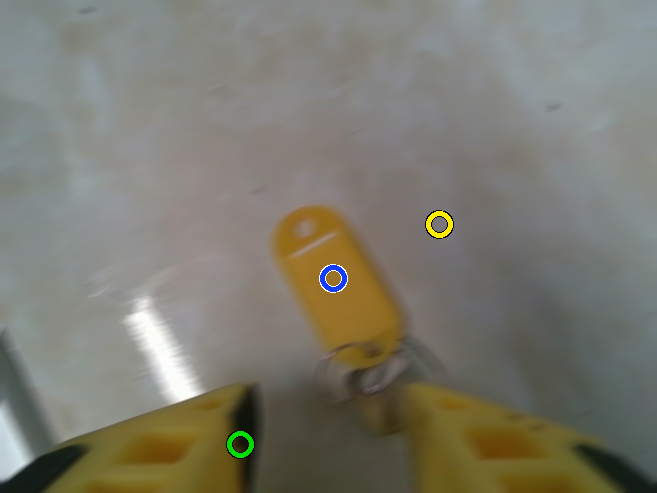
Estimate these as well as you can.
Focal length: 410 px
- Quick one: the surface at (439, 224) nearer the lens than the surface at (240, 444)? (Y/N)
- N.
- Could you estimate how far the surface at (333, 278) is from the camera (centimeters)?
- 10.9 centimeters.
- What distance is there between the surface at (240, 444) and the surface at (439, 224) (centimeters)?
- 7.8 centimeters.
